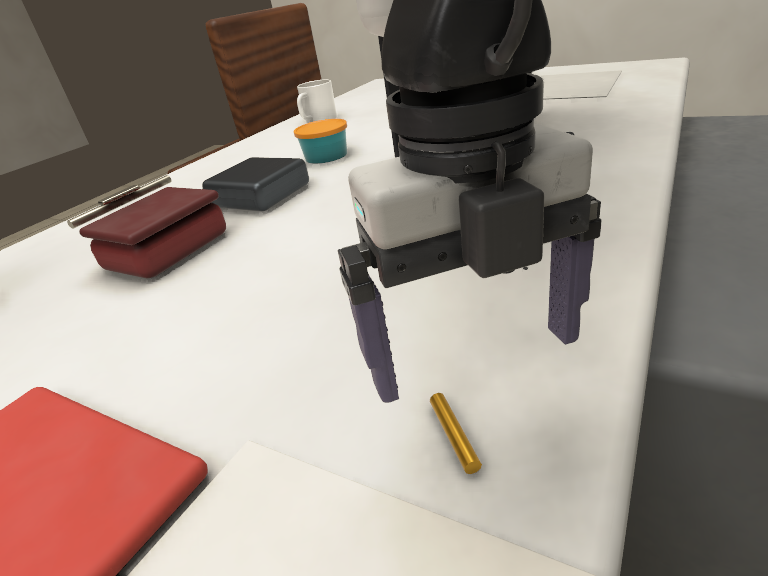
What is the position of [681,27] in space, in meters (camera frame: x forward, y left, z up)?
(2.060, -1.265, 1.107)

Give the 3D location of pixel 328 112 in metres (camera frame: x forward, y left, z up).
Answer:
(1.211, 0.139, 0.438)

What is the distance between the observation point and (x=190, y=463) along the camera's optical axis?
0.33 m

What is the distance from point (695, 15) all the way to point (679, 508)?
7.198 ft

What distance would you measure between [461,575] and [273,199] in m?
0.62

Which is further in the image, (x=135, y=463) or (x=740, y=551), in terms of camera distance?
(x=740, y=551)

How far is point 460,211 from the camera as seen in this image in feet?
0.71

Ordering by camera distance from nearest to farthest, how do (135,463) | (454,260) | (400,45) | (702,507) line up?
(400,45), (454,260), (135,463), (702,507)

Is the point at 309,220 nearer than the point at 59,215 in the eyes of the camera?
Yes

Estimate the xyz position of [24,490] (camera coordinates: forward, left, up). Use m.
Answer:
(0.331, 0.245, -0.138)

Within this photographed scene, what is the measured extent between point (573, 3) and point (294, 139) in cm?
178.2

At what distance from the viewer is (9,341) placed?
21.23 inches

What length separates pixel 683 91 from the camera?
39.27 inches

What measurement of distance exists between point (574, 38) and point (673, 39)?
410mm

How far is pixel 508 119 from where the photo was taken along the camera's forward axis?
0.639ft

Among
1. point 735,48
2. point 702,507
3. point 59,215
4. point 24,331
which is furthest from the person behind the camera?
point 59,215

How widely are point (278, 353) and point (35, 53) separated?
6.05 m

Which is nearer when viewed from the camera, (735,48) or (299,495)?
(299,495)

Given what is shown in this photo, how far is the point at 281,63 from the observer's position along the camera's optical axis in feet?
5.53

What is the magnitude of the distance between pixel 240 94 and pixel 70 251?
983 millimetres

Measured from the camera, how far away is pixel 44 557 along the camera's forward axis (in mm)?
285

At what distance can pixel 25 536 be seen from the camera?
0.30 meters

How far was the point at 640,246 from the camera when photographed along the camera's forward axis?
511 millimetres
